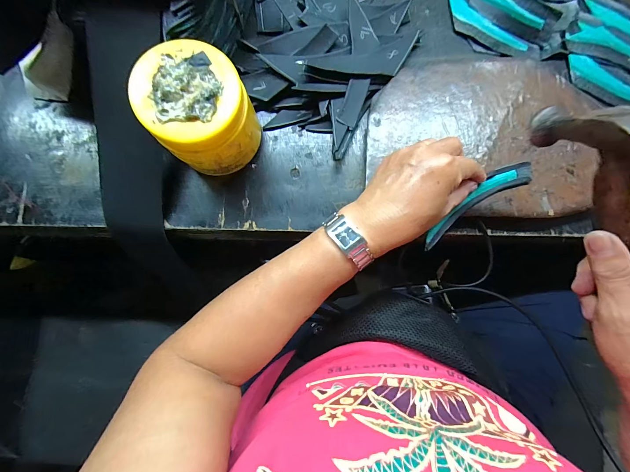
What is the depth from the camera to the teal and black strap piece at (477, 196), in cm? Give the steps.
Opposite edges: (426, 233), (530, 163)
True size parallel to the image plane ≈ 12.8 cm
Apparent size = √((530 − 426)² + (233 − 163)²) = 125 px
Focal length ≈ 290 px
Depth = focal length × true size ÷ apparent size = 290 × 12.8 ÷ 125 = 29.7 cm
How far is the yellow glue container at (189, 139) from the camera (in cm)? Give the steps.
Opposite edges: (145, 51), (250, 160)
True size parallel to the image plane ≈ 15.0 cm
Apparent size = √((250 − 145)² + (160 − 51)²) = 151 px
Depth = focal length × true size ÷ apparent size = 290 × 15.0 ÷ 151 = 28.8 cm
